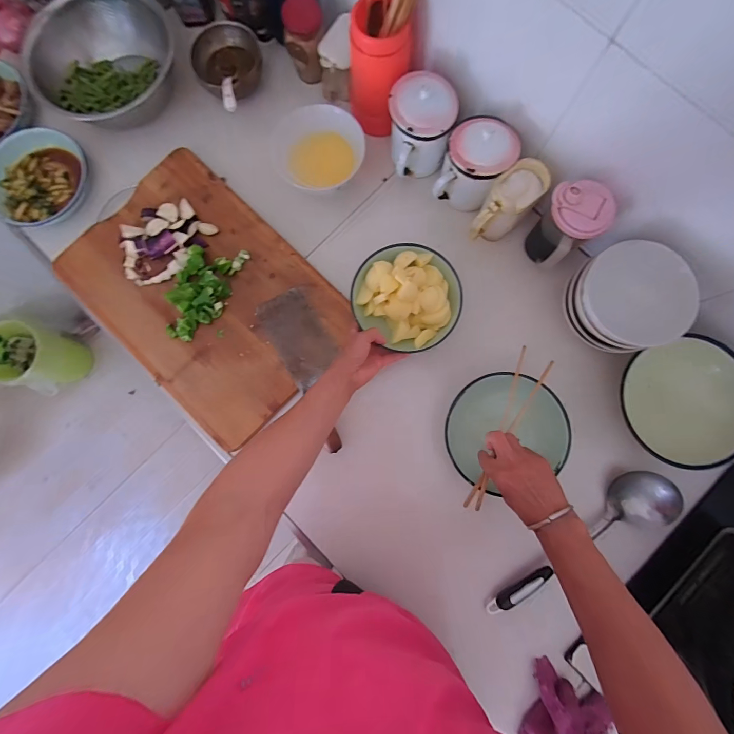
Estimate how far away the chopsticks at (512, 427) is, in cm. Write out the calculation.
Endpoints: (550, 361), (475, 510)
Physical size ≈ 24.4 cm
Size in pixels = √((550 − 475)² + (510 − 361)²) = 167 px
Focal length ≈ 350 px
Distance = focal length × physical size / size in pixels = 350 × 24.4 / 167 = 51.1 cm
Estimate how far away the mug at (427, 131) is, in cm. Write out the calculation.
Endpoints: (423, 70), (423, 177)
Physical size ≈ 17.6 cm
Size in pixels = 177 − 70 = 107 px
Distance = focal length × physical size / size in pixels = 350 × 17.6 / 107 = 57.6 cm
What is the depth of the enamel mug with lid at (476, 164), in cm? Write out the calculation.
Endpoints: (500, 119), (437, 199)
Physical size ≈ 16.5 cm
Size in pixels = √((500 − 437)² + (199 − 119)²) = 102 px
Distance = focal length × physical size / size in pixels = 350 × 16.5 / 102 = 56.6 cm
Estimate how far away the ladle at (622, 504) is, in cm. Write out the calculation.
Endpoints: (487, 603), (683, 499)
Physical size ≈ 34.1 cm
Size in pixels = √((683 − 487)² + (603 − 499)²) = 222 px
Distance = focal length × physical size / size in pixels = 350 × 34.1 / 222 = 53.8 cm
